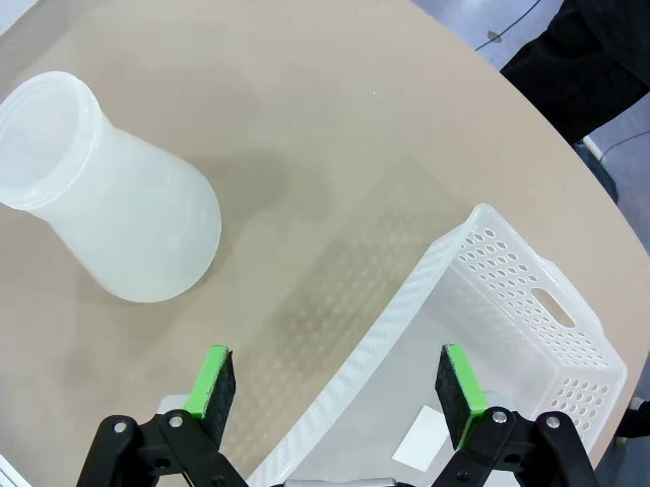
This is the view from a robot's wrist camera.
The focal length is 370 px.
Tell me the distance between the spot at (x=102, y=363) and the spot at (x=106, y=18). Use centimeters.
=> 31.4 centimetres
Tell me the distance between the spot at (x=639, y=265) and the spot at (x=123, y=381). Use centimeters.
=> 55.1 centimetres
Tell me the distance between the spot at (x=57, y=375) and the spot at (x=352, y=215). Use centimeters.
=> 26.9 centimetres
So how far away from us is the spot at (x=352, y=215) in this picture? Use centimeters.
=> 27.8 centimetres
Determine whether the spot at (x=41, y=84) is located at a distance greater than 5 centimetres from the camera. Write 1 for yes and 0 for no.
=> 1
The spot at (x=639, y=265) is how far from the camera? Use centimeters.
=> 33.7 centimetres
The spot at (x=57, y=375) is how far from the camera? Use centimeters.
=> 22.1 centimetres
